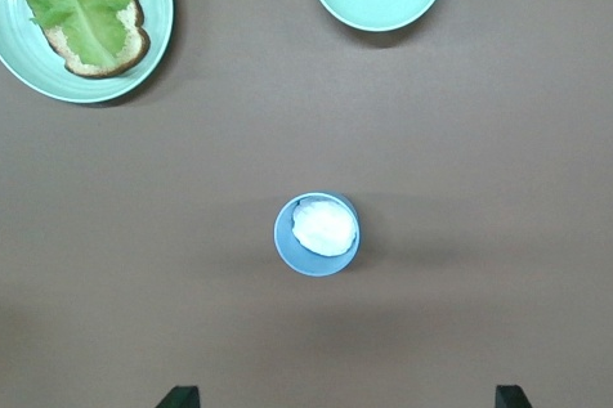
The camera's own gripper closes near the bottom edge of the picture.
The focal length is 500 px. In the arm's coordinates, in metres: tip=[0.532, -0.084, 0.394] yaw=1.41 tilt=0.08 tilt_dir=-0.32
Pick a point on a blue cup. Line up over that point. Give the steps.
Blue cup: pixel (316, 265)
Going straight down, the gripper lands at: (376, 202)
Gap right in the picture: about -0.067 m
Gap up in the picture: about -0.063 m
Picture right, in the arm's axes = (cos(yaw), sin(yaw)) = (cos(1.41), sin(1.41)) = (0.160, 0.987)
Picture up, in the arm's axes = (-sin(yaw), cos(yaw)) = (-0.987, 0.160)
Move = gap right * picture right + gap up * picture up = -0.067 * (0.160, 0.987) + (-0.063) * (-0.987, 0.160) = (0.051, -0.076) m
Target = tip + move = (0.532, -0.084) + (0.051, -0.076) = (0.583, -0.160) m
Length of the move = sqrt(0.051^2 + (-0.076)^2) = 0.092 m
Lined up already (within 0.02 m)? 0.092 >= 0.02, so no
